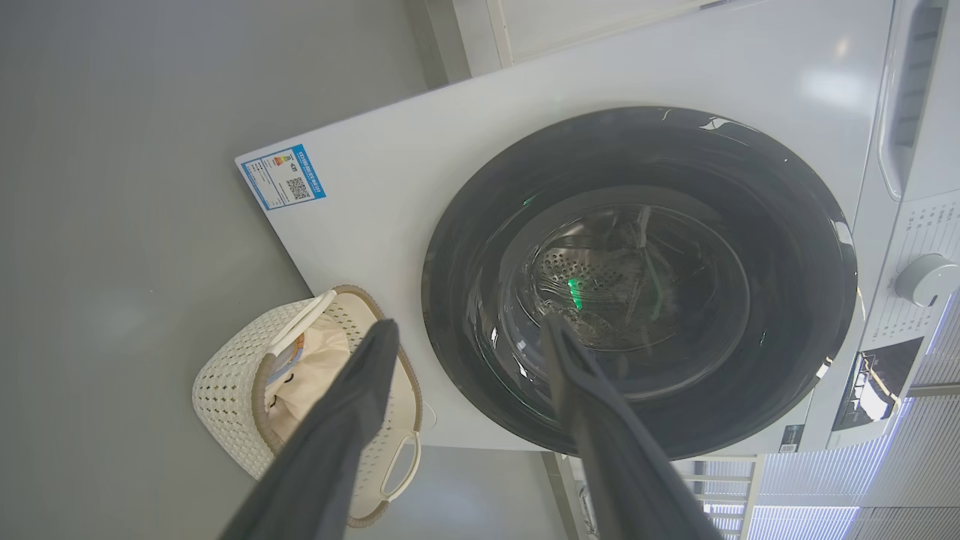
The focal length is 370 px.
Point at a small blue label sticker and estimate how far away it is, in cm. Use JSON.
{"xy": [281, 175], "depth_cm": 44.5}
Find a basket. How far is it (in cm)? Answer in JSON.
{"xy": [231, 377], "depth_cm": 34.7}
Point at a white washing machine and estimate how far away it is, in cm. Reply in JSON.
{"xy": [638, 186], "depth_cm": 36.8}
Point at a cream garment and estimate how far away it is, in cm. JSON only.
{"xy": [301, 385], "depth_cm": 42.6}
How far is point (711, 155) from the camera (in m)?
0.326
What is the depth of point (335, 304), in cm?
50.1
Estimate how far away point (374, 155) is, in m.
0.409
